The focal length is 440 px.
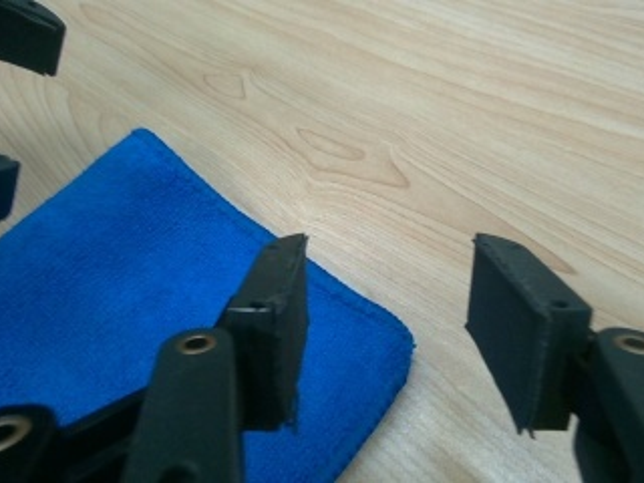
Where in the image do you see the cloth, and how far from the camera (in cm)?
(109, 272), 17.5 cm

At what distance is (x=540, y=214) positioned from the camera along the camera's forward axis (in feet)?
0.55

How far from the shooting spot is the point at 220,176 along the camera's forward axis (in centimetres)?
19.9

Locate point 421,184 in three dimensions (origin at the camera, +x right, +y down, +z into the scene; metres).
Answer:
(0.042, -0.024, 0.182)

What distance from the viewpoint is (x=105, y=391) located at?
15.2 cm

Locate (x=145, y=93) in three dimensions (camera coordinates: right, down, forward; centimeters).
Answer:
(-9.2, -7.8, 23.6)

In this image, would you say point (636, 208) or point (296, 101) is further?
point (296, 101)

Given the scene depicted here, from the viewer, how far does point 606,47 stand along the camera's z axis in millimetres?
211

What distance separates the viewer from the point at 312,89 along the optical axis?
22.2cm

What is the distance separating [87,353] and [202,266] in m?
0.05

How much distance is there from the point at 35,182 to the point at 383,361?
0.18 meters

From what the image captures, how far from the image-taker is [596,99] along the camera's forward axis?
0.19 m

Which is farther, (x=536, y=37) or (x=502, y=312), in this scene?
(x=536, y=37)

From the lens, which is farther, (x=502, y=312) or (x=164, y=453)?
(x=502, y=312)

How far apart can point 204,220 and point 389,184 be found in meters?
0.08

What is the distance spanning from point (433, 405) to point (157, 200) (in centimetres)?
13.5

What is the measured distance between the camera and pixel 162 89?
23.7 centimetres

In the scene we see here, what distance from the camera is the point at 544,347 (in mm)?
67
